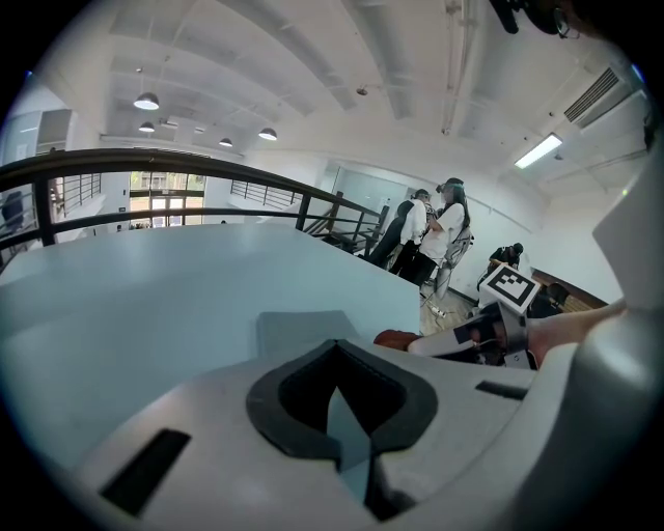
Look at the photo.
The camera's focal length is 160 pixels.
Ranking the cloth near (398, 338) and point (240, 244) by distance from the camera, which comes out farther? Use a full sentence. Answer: Looking at the cloth near (398, 338) and point (240, 244), the one further back is point (240, 244).
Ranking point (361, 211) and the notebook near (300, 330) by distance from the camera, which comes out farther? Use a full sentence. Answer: Looking at point (361, 211) and the notebook near (300, 330), the one further back is point (361, 211).
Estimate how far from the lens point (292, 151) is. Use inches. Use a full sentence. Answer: In camera coordinates, point (292, 151) has a depth of 181.2 in.
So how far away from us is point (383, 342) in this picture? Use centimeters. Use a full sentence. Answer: Along the camera's viewing axis, point (383, 342) is 18.3 cm out.
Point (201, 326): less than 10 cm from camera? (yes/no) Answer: no
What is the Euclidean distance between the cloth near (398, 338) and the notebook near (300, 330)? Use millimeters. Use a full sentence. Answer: The distance separating the cloth near (398, 338) and the notebook near (300, 330) is roughly 142 mm.
